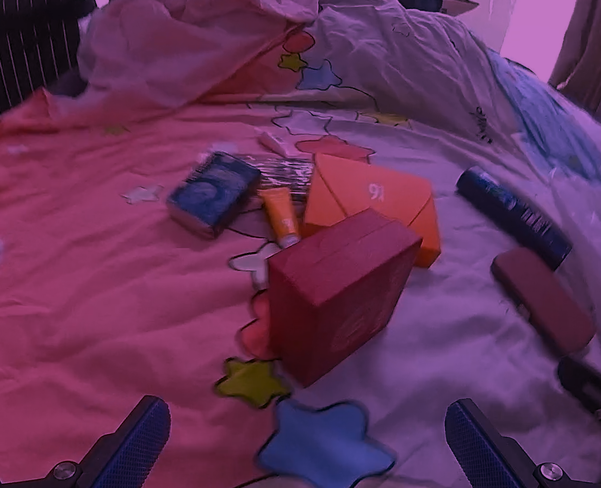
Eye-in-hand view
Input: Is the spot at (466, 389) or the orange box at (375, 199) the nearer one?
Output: The spot at (466, 389).
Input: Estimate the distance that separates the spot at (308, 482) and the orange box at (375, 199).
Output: 18.9 centimetres.
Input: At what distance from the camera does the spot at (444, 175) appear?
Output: 34.1 centimetres.
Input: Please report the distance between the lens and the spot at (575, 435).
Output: 14.4 centimetres.
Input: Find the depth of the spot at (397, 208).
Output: 23.8 centimetres.
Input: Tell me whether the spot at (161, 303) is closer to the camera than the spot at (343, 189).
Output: Yes.
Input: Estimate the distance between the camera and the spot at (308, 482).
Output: 12.7 centimetres.
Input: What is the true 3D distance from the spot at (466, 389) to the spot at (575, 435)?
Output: 10.5 centimetres.
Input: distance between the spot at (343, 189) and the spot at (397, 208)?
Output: 4.1 centimetres.
